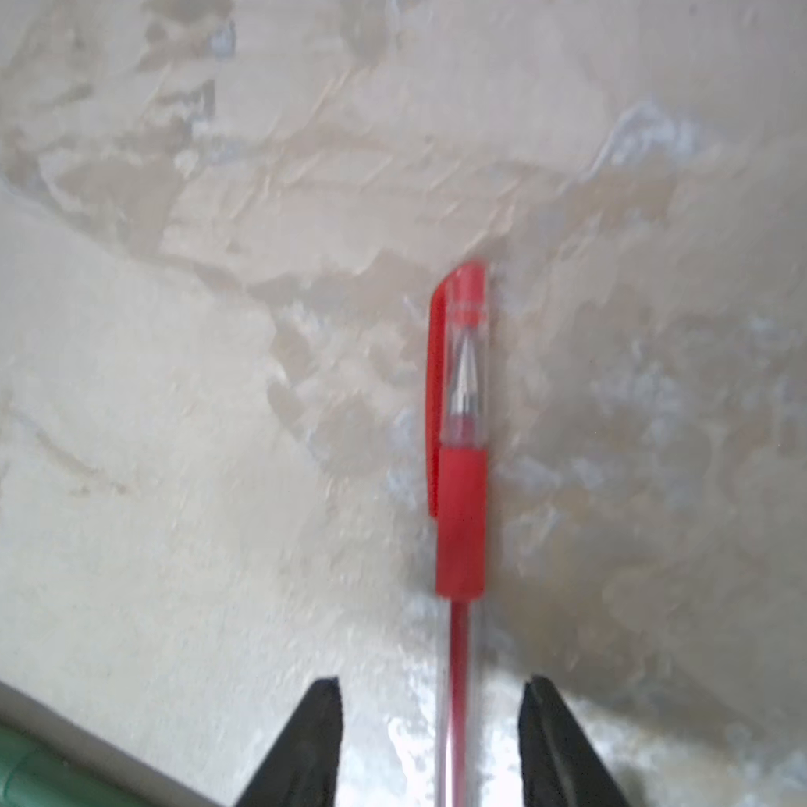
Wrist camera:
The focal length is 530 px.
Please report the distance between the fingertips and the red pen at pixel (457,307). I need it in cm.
From the end effector fingertips to the red pen at pixel (457,307) it is 7.5 cm.
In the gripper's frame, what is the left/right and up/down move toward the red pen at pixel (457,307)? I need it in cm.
In the end effector's frame, pointing the fingers straight at the red pen at pixel (457,307) calls for a shift of 0.7 cm to the right and 5.6 cm up.
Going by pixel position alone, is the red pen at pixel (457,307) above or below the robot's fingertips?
In the picture, the red pen at pixel (457,307) is above the robot's fingertips.
